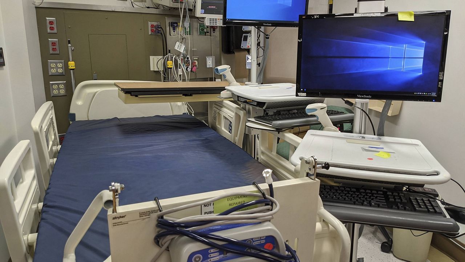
Q1. width of the white barcode scanner located at (x=321, y=116)?
A1. about 0.06 meters

Q2. Report the longest visible dimension of the computer monitor located at (x=373, y=55).
A2. about 0.51 meters

